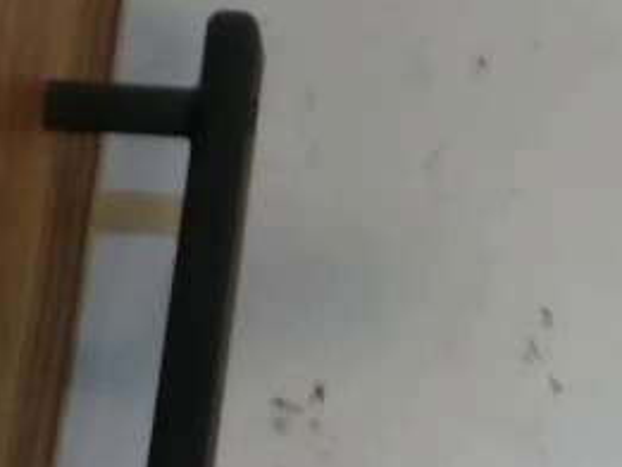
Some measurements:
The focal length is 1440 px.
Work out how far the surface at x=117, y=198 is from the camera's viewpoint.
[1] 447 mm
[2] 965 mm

[1] 447 mm

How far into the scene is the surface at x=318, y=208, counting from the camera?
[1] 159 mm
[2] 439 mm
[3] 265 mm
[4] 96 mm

[2] 439 mm

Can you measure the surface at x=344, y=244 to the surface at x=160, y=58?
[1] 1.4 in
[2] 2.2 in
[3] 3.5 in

[3] 3.5 in

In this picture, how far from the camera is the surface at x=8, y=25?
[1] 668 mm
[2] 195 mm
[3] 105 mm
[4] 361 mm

[4] 361 mm

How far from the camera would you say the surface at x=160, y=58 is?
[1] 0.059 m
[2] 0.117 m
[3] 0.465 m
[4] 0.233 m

[3] 0.465 m

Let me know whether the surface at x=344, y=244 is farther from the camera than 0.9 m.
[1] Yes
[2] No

[2] No

